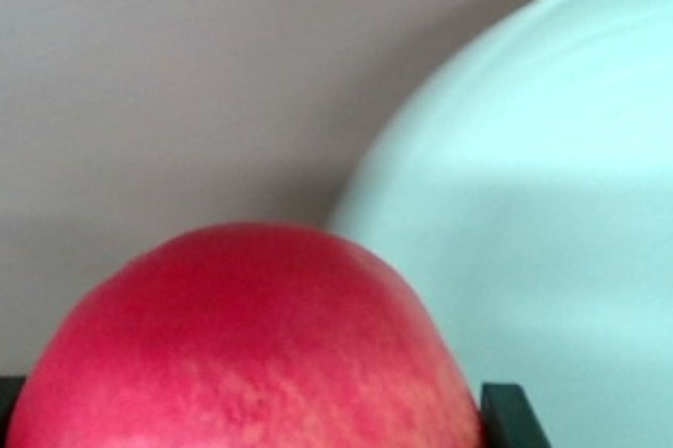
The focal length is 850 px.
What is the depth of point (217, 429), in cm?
11.0
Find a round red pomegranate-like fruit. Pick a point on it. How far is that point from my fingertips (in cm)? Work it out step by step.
Where the fingertips would meet: pixel (264, 407), depth ~ 16.4 cm
Round red pomegranate-like fruit: pixel (250, 425), depth ~ 11.1 cm
Ahead = object depth - fingertip depth = 11.1 - 16.4 = -5.3 cm
Right of the fingertips ~ 0.2 cm
Down from the fingertips ~ -1.7 cm
Distance = sqrt(ahead**2 + right**2 + down**2) = sqrt((-5.3)**2 + 0.2**2 + (-1.7)**2) = 5.6 cm
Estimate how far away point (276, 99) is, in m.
0.231
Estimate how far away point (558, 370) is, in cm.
23.3
